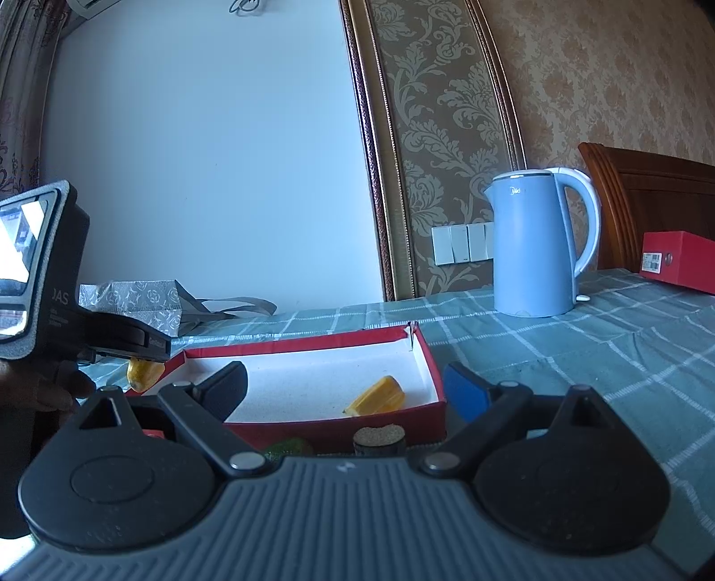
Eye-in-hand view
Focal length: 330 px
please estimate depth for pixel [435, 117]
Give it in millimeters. 726
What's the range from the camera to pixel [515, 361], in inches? 13.1
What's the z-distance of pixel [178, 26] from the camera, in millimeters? 770
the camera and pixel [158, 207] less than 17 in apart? no
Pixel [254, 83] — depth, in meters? 0.793
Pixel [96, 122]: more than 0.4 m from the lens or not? yes
